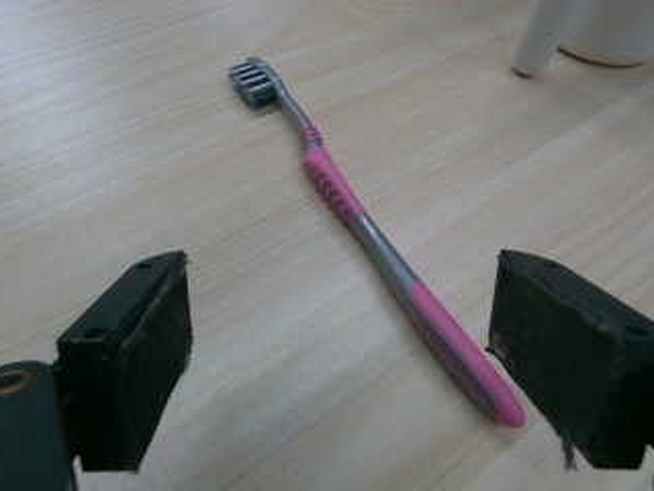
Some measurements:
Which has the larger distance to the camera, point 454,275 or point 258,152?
point 258,152
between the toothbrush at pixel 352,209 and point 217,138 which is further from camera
point 217,138
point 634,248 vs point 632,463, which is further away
point 634,248
